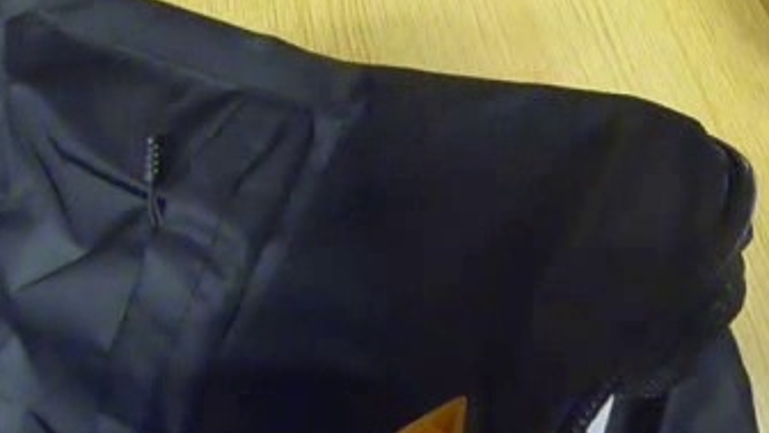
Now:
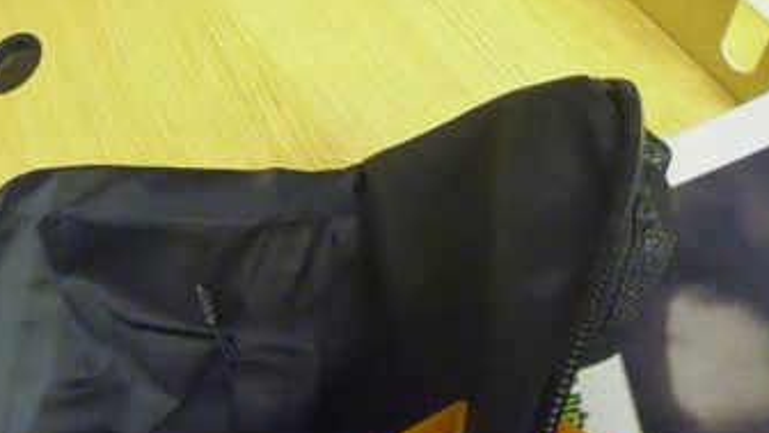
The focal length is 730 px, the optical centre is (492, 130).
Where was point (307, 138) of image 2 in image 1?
[342, 19]
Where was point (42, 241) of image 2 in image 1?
[5, 40]
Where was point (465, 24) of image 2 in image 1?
out of view
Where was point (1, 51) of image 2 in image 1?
out of view
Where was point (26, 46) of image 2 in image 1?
out of view
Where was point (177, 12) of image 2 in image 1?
out of view
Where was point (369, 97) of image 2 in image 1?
out of view
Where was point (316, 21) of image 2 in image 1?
out of view
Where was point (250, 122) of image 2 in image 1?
out of view
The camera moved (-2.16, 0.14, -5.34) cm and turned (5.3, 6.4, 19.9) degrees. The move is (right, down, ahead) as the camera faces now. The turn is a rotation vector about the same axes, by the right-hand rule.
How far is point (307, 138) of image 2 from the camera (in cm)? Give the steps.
In image 1: (342, 19)
Lens distortion: too large to triangulate
Estimated depth ≈ 39.7 cm
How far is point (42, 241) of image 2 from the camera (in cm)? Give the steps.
In image 1: (5, 40)
Lens distortion: too large to triangulate
Estimated depth ≈ 28.2 cm
